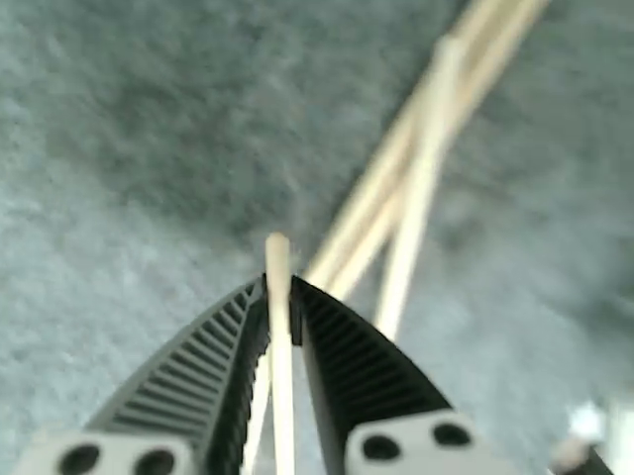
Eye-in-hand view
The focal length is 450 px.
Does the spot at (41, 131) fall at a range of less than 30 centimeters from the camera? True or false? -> true
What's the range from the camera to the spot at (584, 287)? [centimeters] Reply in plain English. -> 15.2 centimeters, roughly.
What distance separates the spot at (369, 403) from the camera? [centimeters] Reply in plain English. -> That's 8.5 centimeters.
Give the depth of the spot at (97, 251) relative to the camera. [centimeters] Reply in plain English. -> About 12.6 centimeters from the camera.
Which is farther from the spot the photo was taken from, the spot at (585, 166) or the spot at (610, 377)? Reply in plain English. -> The spot at (610, 377).
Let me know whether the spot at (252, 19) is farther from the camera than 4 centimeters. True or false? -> true
